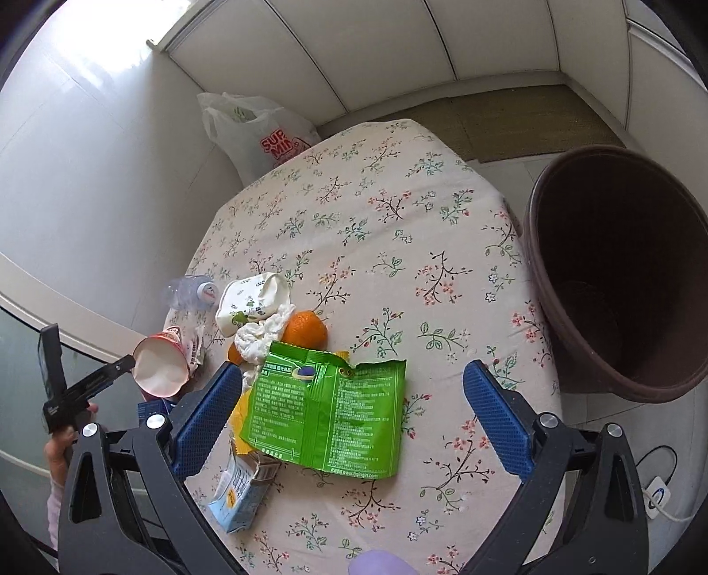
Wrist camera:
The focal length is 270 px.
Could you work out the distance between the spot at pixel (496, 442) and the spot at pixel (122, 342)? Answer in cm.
About 59 cm.
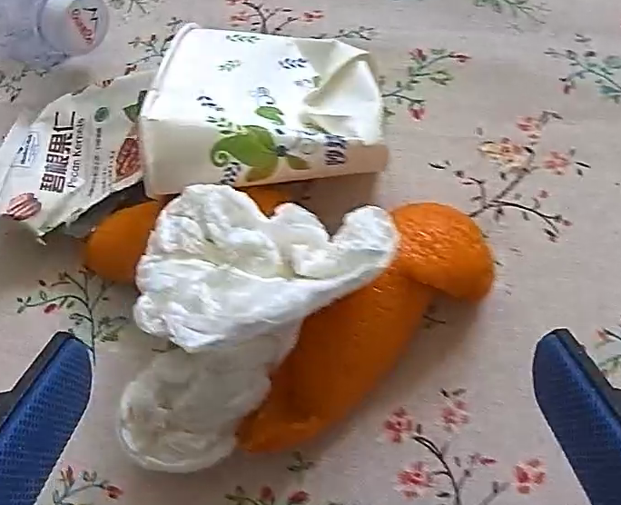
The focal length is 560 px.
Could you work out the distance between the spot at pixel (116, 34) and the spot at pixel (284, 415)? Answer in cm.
About 21 cm.
